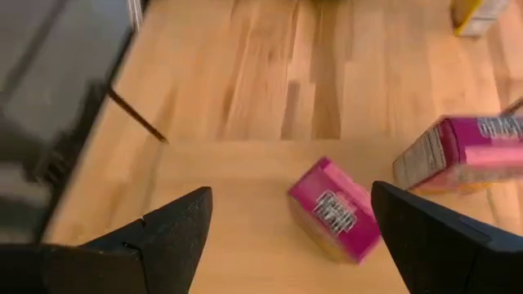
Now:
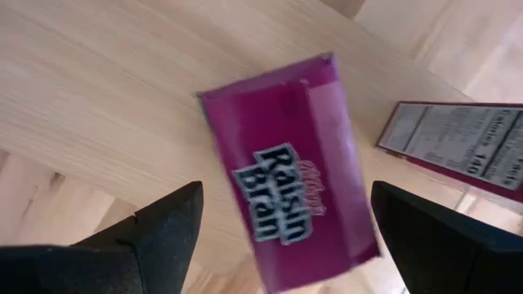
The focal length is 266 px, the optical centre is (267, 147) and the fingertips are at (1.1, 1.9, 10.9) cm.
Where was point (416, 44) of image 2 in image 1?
[386, 128]
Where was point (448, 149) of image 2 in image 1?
[421, 170]
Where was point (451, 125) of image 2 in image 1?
[415, 158]
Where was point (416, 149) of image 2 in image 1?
[411, 181]
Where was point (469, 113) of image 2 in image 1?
[416, 147]
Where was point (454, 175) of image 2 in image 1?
[430, 179]
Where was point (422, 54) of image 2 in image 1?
[392, 131]
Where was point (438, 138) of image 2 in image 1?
[415, 168]
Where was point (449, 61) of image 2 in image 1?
[412, 124]
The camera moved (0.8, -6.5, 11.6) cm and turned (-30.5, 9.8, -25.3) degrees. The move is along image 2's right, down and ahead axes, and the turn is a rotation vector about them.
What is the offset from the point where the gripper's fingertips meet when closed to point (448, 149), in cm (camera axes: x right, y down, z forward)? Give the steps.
Match in image 1: (421, 170)
Lens distortion: small
With the camera's turn undone = (421, 170) rotated by (30.5, -9.8, 25.3) degrees = (377, 84)
Shift in x = 377 - 448 = -71 px
Pixels from centre = 377 - 267 = 110 px
Depth = (focal length × move right - pixels from centre × move ahead) / shift = (266 × 0.8 - 110 × 11.6) / (-71) = (212.8 - 1276) / (-71) = -1063.2 / (-71) = 15.0 cm
Right of the camera ≈ 10.3 cm
Down from the camera ≈ 0.2 cm
From the fingertips = (right, down, depth) - fingertips = (10.3, 0.2, 15.0) - (1.1, 1.9, 10.9) = (9.2, -1.7, 4.1) cm
Is that point where the fingertips would close? no
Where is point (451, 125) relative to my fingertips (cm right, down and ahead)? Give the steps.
Match in image 1: (415, 158)
Lens distortion: small
With the camera's turn undone = (415, 158) rotated by (30.5, -9.8, 25.3) degrees = (380, 71)
Shift in x = 380 - 451 = -71 px
Pixels from centre = 380 - 267 = 113 px
Depth = (focal length × move right - pixels from centre × move ahead) / shift = (266 × 0.8 - 113 × 11.6) / (-71) = (212.8 - 1310.8) / (-71) = -1098 / (-71) = 15.5 cm
Right of the camera ≈ 10.9 cm
Down from the camera ≈ -1.3 cm
From the fingertips = (right, down, depth) - fingertips = (10.9, -1.3, 15.5) - (1.1, 1.9, 10.9) = (9.8, -3.2, 4.6) cm
Is that point where the fingertips would close? no
